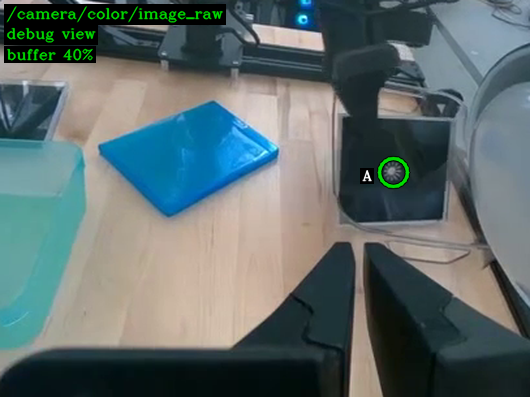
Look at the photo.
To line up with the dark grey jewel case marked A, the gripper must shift right.
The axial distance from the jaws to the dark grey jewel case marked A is 14 inches.
